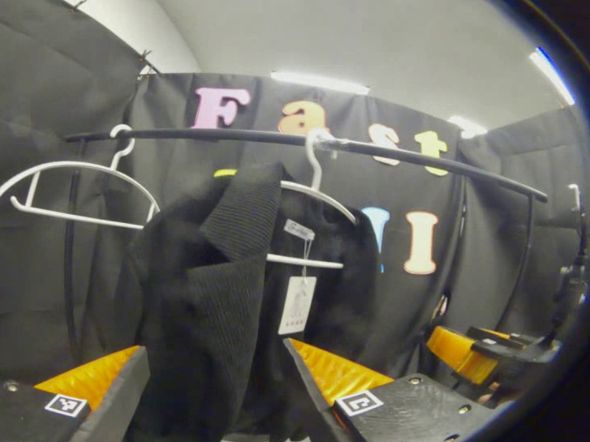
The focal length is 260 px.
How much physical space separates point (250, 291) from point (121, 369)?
12.3 cm

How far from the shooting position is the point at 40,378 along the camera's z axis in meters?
0.46

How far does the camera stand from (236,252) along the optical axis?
201 mm

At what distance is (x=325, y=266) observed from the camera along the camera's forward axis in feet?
1.19

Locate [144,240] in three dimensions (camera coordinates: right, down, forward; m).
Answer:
(-0.126, 0.020, 0.190)

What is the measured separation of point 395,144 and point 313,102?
0.48 metres

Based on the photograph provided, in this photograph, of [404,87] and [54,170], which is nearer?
[54,170]

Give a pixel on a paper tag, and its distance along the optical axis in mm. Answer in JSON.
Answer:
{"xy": [297, 303], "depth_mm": 328}

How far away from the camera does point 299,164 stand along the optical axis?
1175 mm

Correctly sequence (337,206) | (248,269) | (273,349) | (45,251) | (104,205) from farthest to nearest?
(104,205) → (45,251) → (337,206) → (273,349) → (248,269)

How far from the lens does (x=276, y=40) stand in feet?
7.77

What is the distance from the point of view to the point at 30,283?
1.712ft

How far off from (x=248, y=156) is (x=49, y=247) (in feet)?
3.23

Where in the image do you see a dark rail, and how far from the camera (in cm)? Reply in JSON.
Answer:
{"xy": [213, 135], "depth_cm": 35.1}

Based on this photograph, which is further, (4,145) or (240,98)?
(240,98)

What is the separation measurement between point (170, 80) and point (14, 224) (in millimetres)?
1216

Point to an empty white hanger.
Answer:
(71, 164)

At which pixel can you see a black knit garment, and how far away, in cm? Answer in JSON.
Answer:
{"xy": [196, 288], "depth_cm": 17.4}

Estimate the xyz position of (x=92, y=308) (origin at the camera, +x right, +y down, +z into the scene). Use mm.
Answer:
(-902, 491, 864)

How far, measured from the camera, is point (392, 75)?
2578mm

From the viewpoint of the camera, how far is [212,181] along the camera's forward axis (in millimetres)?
232
